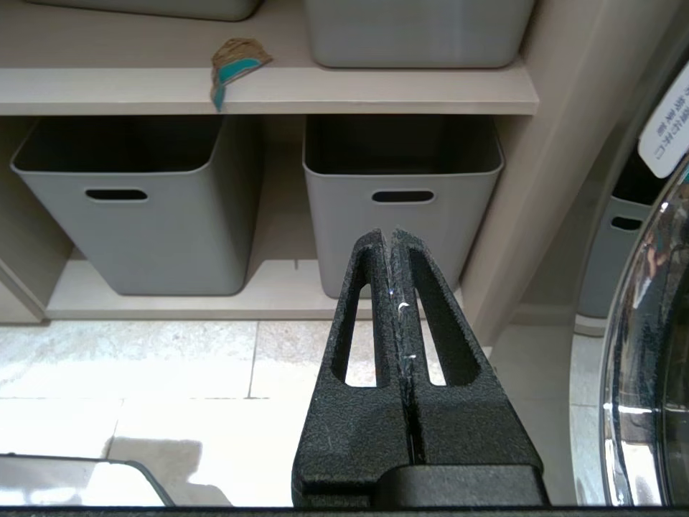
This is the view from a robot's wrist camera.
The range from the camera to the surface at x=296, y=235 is 36 inches.
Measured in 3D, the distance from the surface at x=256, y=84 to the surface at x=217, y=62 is 2 inches.
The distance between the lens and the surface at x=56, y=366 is 31 inches.
